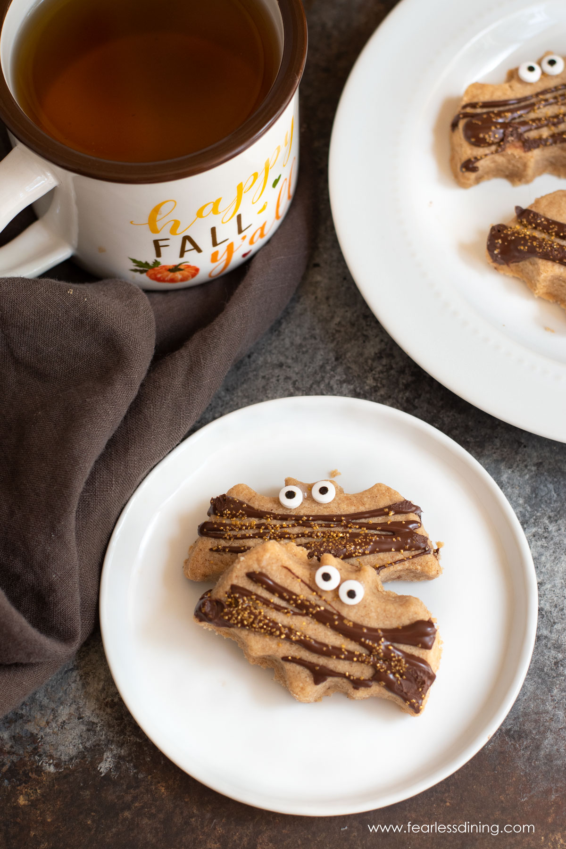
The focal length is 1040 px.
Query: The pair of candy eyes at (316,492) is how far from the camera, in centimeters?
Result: 39.3 centimeters
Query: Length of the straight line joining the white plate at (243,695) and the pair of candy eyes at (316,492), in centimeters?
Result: 8.0 centimeters
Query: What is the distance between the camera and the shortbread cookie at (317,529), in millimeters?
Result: 389 millimeters
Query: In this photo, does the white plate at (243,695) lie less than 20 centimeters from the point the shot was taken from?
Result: no
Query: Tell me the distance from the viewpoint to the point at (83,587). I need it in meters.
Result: 0.393 meters
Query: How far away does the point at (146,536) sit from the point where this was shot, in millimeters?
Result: 403 millimeters
